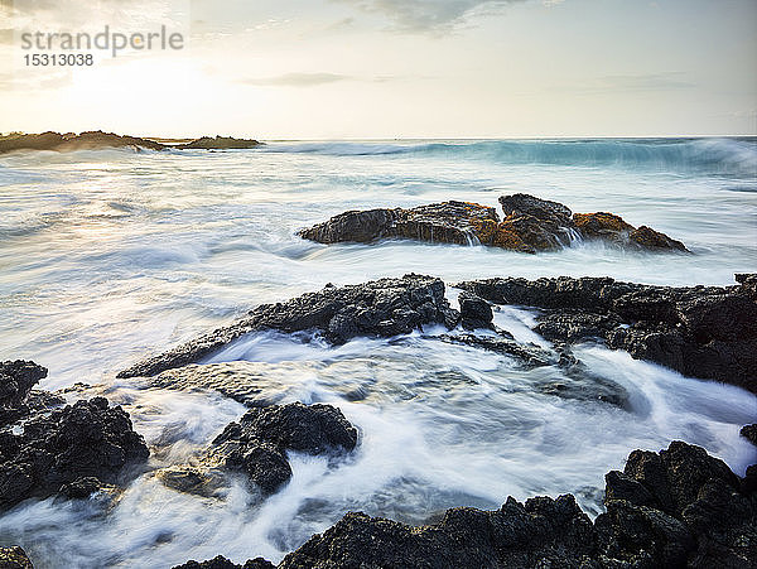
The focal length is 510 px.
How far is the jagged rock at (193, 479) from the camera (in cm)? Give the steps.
Edges: (155, 473), (222, 486)
True size: about 35.8 cm
Size in the image = sqrt((222 - 155)^2 + (486 - 473)^2) = 68 px
Depth = focal length * true size / size in the image = 510 * 35.8 / 68 = 268.5 cm
